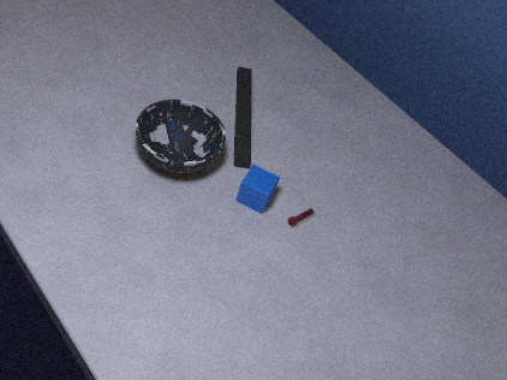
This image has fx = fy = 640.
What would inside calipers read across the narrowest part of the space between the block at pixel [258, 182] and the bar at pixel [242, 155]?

3 centimeters.

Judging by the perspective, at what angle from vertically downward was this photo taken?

43°.

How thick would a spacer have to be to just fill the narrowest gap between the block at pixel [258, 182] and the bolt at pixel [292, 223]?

3 centimeters.

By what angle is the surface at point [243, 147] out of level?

0°.

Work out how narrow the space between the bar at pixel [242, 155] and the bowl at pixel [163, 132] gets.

4 centimeters.

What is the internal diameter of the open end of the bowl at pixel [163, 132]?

11 centimeters.

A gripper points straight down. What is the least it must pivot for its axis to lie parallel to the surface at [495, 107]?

0°.

